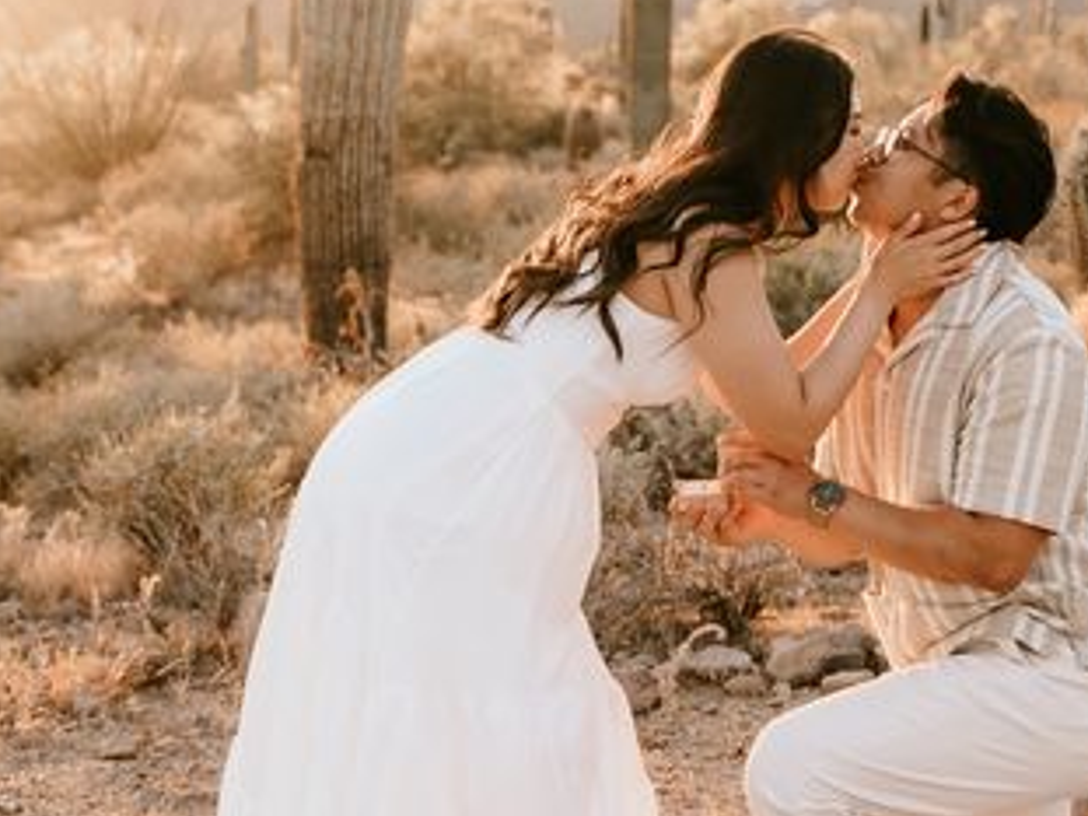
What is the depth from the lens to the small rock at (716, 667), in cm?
687.5
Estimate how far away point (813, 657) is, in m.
6.887
